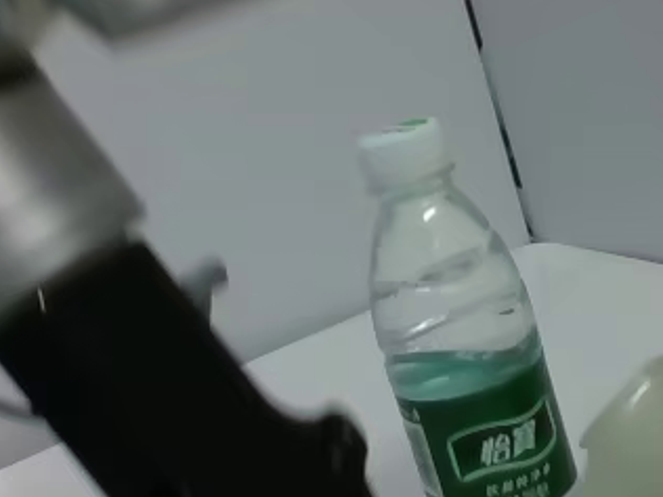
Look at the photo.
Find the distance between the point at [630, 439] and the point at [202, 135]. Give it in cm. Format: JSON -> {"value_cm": 44.9}
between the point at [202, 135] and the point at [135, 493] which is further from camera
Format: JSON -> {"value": "point at [202, 135]"}
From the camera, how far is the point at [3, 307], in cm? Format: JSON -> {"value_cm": 30.4}
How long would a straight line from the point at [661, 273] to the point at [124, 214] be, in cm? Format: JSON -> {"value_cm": 51.9}
